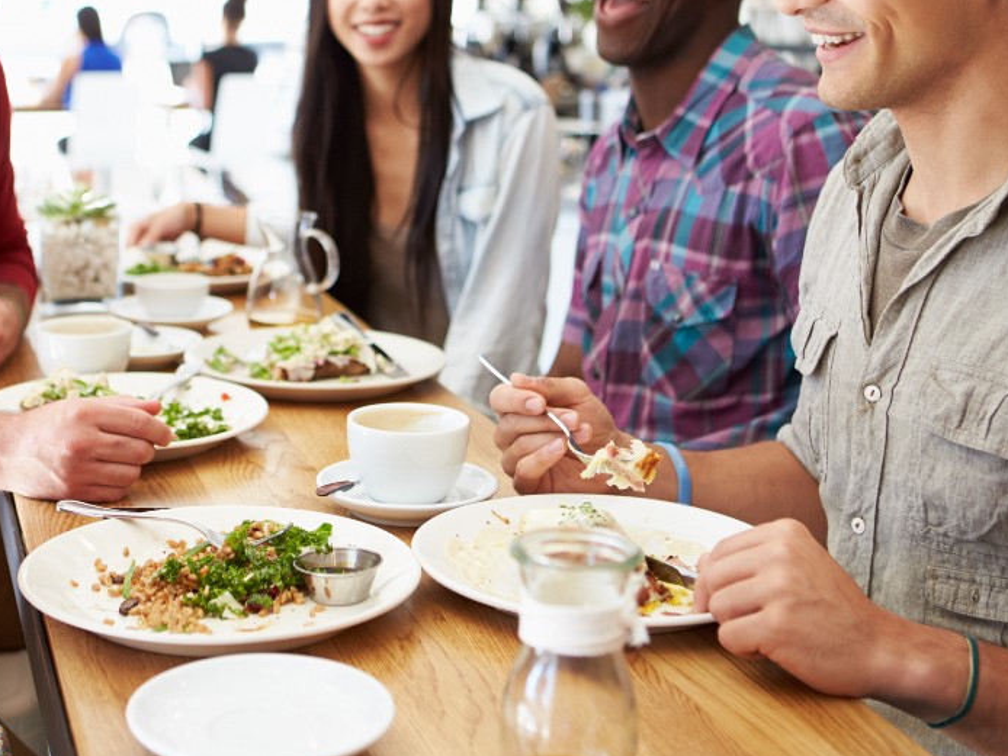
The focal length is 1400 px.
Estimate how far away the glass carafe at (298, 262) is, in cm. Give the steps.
Edges: (302, 212), (302, 323)
Real size ≈ 19.7 cm
Size in pixels = 323 - 212 = 111 px
Distance = focal length × real size / size in pixels = 1400 × 19.7 / 111 = 248.5 cm
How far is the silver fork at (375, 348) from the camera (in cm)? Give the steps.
Edges: (333, 312), (392, 373)
Real size ≈ 12.9 cm
Size in pixels = √((392 - 333)² + (373 - 312)²) = 85 px
Distance = focal length × real size / size in pixels = 1400 × 12.9 / 85 = 212.5 cm
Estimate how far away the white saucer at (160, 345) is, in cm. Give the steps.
Edges: (130, 339), (202, 340)
Real size ≈ 11.7 cm
Size in pixels = √((202 - 130)² + (340 - 339)²) = 72 px
Distance = focal length × real size / size in pixels = 1400 × 11.7 / 72 = 227.5 cm
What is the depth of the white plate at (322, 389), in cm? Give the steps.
Edges: (190, 354), (444, 354)
Real size ≈ 37.8 cm
Size in pixels = 444 - 190 = 254 px
Distance = focal length × real size / size in pixels = 1400 × 37.8 / 254 = 208.3 cm
